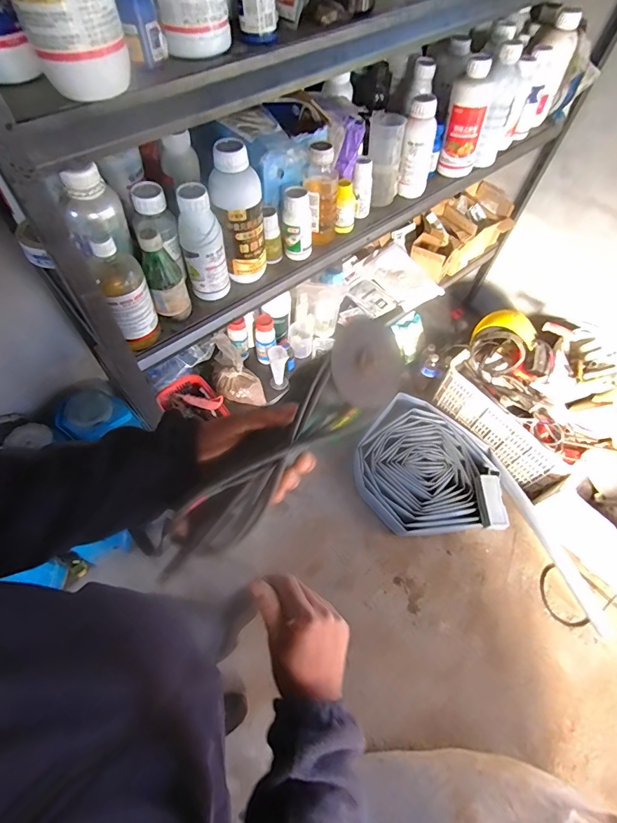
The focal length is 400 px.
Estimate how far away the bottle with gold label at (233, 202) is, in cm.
70.9
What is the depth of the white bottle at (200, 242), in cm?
70.2
